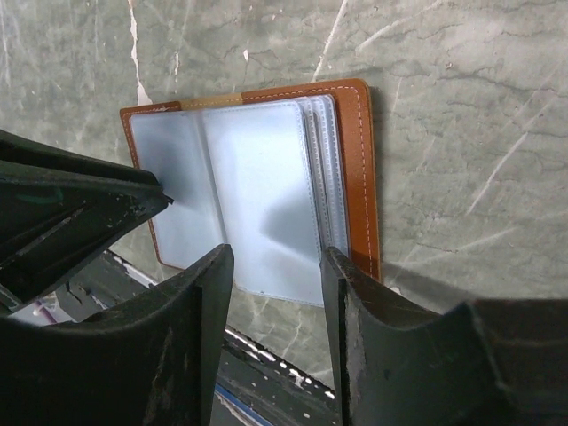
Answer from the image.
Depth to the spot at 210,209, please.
19.0 centimetres.
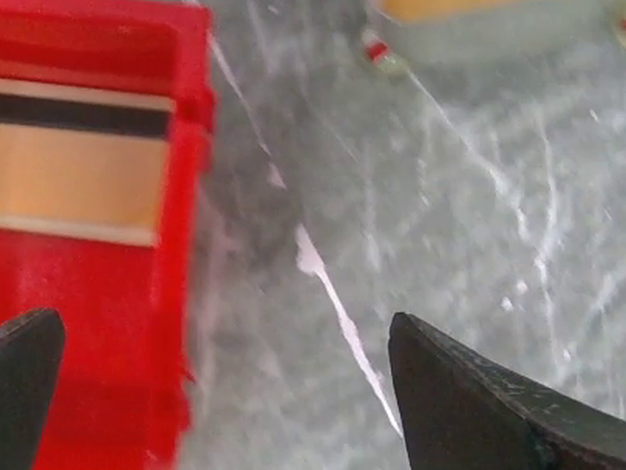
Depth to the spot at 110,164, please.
23.9 centimetres.
